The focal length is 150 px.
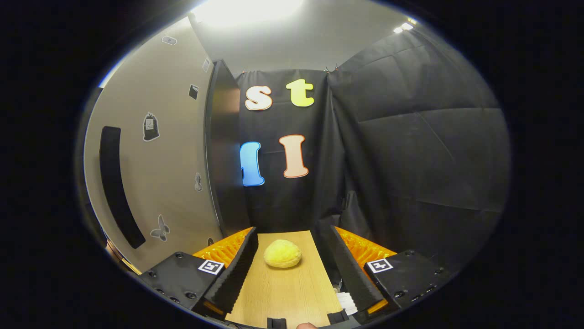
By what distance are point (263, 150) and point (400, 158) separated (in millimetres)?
732

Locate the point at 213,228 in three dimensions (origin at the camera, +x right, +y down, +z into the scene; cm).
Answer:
(-22.5, 19.5, 33.1)

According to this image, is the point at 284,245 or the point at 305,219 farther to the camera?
the point at 305,219

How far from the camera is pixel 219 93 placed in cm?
36.3

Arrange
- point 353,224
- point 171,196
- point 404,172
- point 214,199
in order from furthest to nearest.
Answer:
point 353,224 > point 404,172 > point 214,199 > point 171,196

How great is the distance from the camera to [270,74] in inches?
34.05

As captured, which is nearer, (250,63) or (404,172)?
(404,172)

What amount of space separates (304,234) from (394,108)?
0.853 m

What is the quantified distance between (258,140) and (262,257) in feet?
2.384

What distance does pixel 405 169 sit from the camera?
17.29 inches

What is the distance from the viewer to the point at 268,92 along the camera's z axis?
2.807ft

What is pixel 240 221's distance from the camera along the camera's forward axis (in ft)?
1.712

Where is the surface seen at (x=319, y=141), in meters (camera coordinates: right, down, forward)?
(0.166, -0.186, 0.902)

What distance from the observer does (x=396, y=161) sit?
0.482 metres

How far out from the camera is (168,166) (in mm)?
240

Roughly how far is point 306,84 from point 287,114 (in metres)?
0.312

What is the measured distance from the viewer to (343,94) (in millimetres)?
747

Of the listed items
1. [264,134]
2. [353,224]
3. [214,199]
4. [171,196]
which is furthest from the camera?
[264,134]

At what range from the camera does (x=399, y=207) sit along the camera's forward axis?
1.514 ft

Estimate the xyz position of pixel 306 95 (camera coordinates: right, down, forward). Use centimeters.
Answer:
(9.4, -56.5, 88.5)

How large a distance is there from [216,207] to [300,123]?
739mm

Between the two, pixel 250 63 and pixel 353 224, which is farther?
pixel 250 63

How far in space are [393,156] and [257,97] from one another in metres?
0.883
